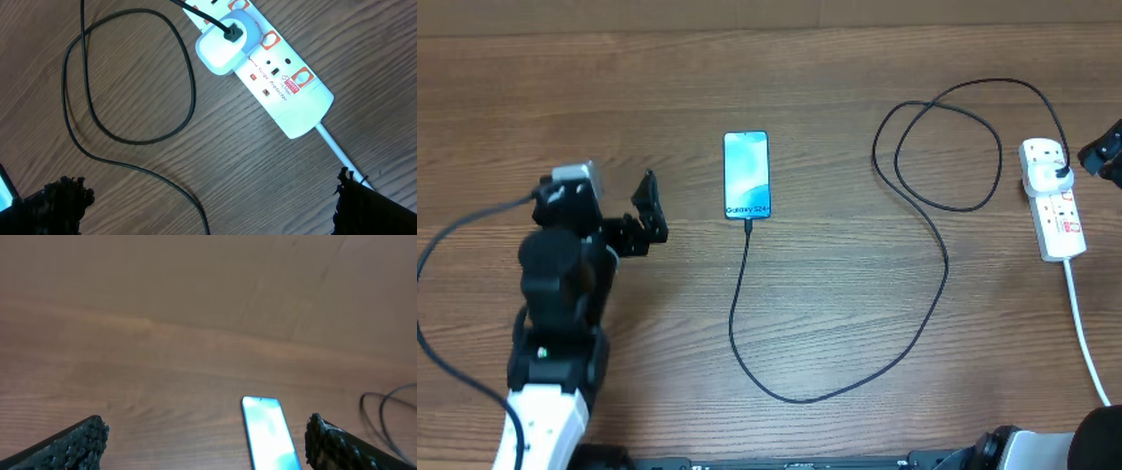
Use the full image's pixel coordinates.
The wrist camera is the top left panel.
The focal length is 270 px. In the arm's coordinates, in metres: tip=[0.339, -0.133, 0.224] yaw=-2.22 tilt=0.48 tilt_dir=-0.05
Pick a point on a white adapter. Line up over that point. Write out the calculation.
White adapter: at (219, 50)
Going straight down, the gripper lands at: (268, 118)
Gap right in the image: about -0.045 m
Gap up in the image: about 0.075 m
Image right, in the arm's axes = (cos(yaw), sin(yaw)) = (cos(-2.22), sin(-2.22)) = (-0.605, -0.797)
Image up, in the arm's axes = (-sin(yaw), cos(yaw)) = (0.797, -0.605)
Move = gap right * image right + gap up * image up = -0.045 * (-0.605, -0.797) + 0.075 * (0.797, -0.605) = (0.087, -0.010) m
Goal = tip + move = (0.339, -0.133) + (0.087, -0.010) = (0.426, -0.143) m
Length of the move = sqrt(0.087^2 + (-0.010)^2) = 0.088 m
Already lined up (within 0.02 m)? 0.088 >= 0.02, so no
